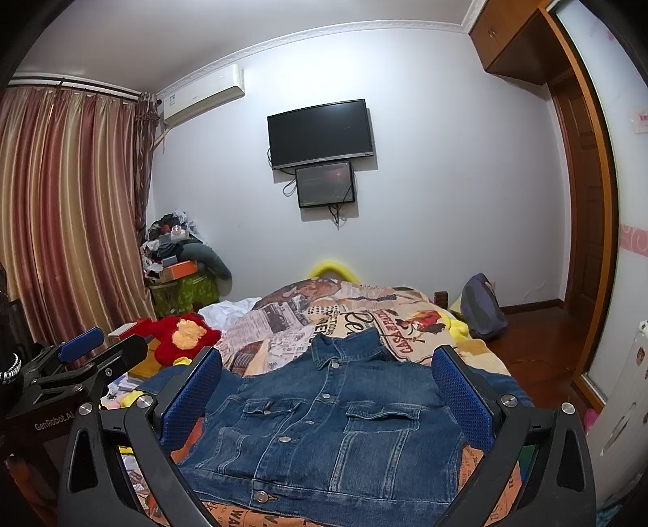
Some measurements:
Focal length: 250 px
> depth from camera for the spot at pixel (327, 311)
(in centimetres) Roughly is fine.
About 95 cm.
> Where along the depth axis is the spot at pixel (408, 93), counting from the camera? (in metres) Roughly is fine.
It's about 1.43 m away.
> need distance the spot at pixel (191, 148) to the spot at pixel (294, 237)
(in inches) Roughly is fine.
Looks like 52 in.
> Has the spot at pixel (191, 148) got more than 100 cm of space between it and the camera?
Yep
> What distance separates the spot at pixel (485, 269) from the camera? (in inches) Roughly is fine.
Approximately 66 in.
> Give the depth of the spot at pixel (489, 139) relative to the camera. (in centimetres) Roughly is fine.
It's about 140 cm away.
